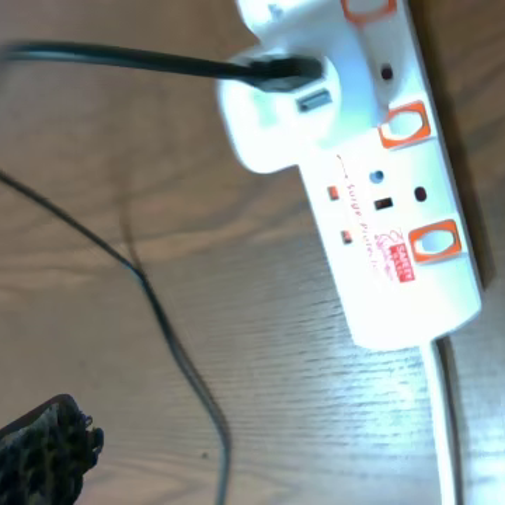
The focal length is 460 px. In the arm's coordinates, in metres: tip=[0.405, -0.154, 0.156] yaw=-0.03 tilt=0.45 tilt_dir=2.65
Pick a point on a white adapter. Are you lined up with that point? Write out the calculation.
White adapter: at (349, 128)
Going straight down, the gripper lands at: (409, 266)
Offset right in the image ≈ -0.023 m
Offset up in the image ≈ 0.061 m
Image right, in the arm's axes = (cos(yaw), sin(yaw)) = (cos(-0.03), sin(-0.03)) = (1.000, -0.030)
Image up, in the arm's axes = (-sin(yaw), cos(yaw)) = (0.030, 1.000)
Move = offset right · image right + offset up · image up = -0.023 · (1.000, -0.030) + 0.061 · (0.030, 1.000) = (-0.021, 0.062) m
Target = tip + move = (0.405, -0.154) + (-0.021, 0.062) = (0.384, -0.092) m
Length of the move = √((-0.021)² + 0.062²) = 0.065 m
Lined up (within 0.02 m)? 0.065 ≥ 0.02, so no
